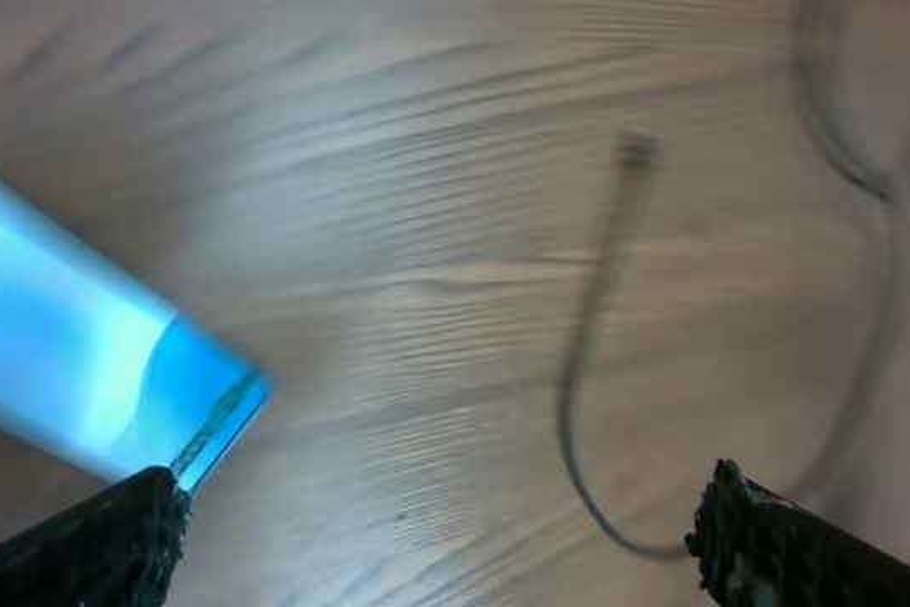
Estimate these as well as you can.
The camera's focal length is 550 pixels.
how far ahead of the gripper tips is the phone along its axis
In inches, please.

4.9 inches

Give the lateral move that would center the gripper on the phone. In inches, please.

6.5 inches left

